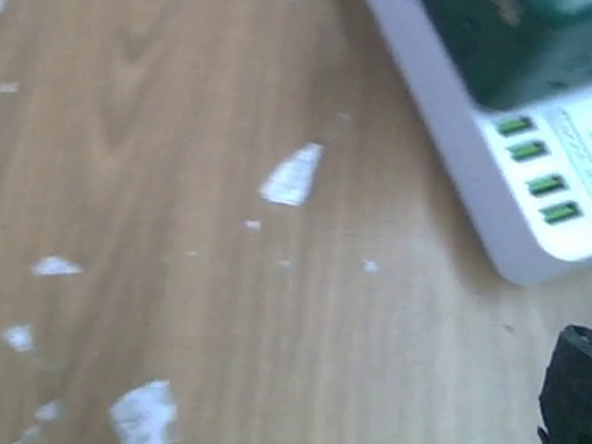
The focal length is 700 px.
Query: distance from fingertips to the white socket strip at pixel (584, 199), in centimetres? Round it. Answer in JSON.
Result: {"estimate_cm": 17}
